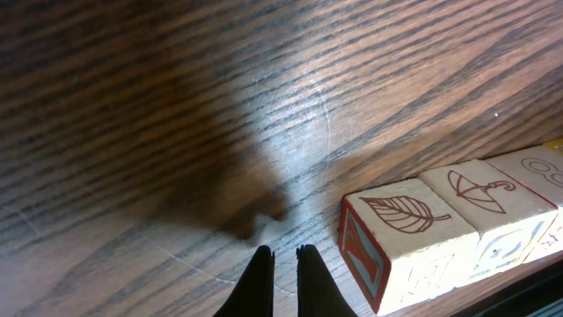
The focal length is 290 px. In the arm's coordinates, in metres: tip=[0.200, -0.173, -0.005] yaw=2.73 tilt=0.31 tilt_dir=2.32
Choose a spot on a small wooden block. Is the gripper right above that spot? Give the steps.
Small wooden block: pixel (407, 239)
Going straight down, the gripper lands at: (273, 240)
Offset right in the image ≈ 0.034 m
Offset up in the image ≈ 0.016 m
Image right, in the arm's axes = (cos(yaw), sin(yaw)) = (cos(2.73), sin(2.73)) = (-0.916, 0.400)
Image up, in the arm's axes = (-sin(yaw), cos(yaw)) = (-0.400, -0.916)
Move = offset right * image right + offset up * image up = 0.034 * (-0.916, 0.400) + 0.016 * (-0.400, -0.916) = (-0.038, -0.001) m
Goal = tip + move = (0.200, -0.173) + (-0.038, -0.001) = (0.162, -0.174) m
Distance to move = sqrt((-0.038)^2 + (-0.001)^2) = 0.038 m
Lined up (within 0.02 m)? 0.038 >= 0.02, so no
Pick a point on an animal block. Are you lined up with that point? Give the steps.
Animal block: pixel (532, 165)
Going straight down, the gripper lands at: (273, 240)
Offset right in the image ≈ 0.100 m
Offset up in the image ≈ 0.019 m
Image right, in the arm's axes = (cos(yaw), sin(yaw)) = (cos(2.73), sin(2.73)) = (-0.916, 0.400)
Image up, in the arm's axes = (-sin(yaw), cos(yaw)) = (-0.400, -0.916)
Move = offset right * image right + offset up * image up = 0.100 * (-0.916, 0.400) + 0.019 * (-0.400, -0.916) = (-0.099, 0.023) m
Goal = tip + move = (0.200, -0.173) + (-0.099, 0.023) = (0.101, -0.150) m
Distance to move = sqrt((-0.099)^2 + 0.023^2) = 0.102 m
Lined up (within 0.02 m)? 0.102 >= 0.02, so no
